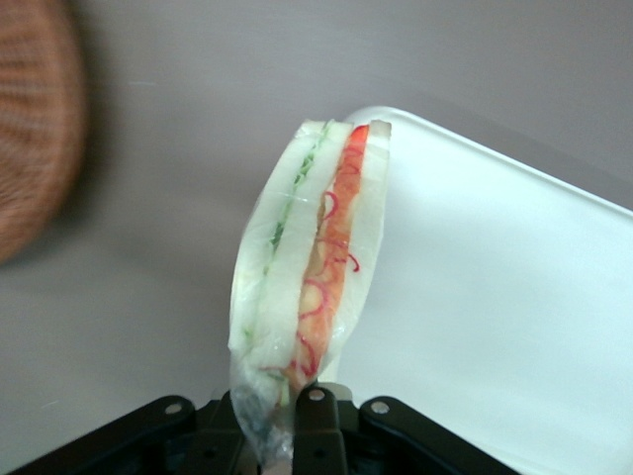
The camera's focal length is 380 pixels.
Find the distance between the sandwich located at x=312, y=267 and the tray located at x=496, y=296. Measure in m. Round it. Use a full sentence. Between the sandwich located at x=312, y=267 and the tray located at x=496, y=296, the distance is 0.25 metres.
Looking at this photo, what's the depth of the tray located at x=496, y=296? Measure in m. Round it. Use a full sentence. The camera is separated from the tray located at x=496, y=296 by 0.32 metres.
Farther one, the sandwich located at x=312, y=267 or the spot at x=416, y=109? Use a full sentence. In terms of distance to the camera, between the sandwich located at x=312, y=267 and the spot at x=416, y=109 the larger belongs to the spot at x=416, y=109.
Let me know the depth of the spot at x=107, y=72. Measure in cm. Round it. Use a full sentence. The z-distance from the camera to the spot at x=107, y=72 is 29 centimetres.
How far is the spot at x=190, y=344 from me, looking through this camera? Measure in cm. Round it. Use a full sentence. The spot at x=190, y=344 lies at roughly 35 centimetres from the camera.
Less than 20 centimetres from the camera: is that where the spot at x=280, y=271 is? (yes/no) yes
